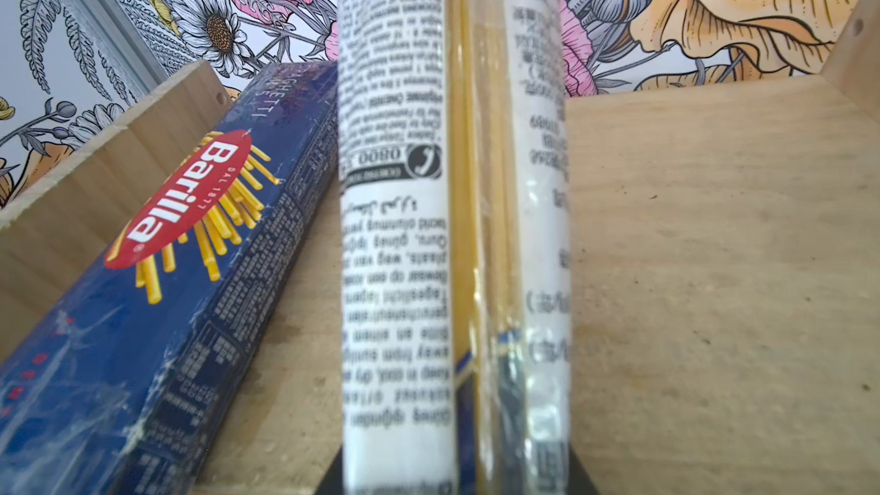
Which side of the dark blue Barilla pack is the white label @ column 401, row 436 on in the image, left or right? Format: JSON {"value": "right"}
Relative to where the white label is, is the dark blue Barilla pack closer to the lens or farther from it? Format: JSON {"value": "farther"}
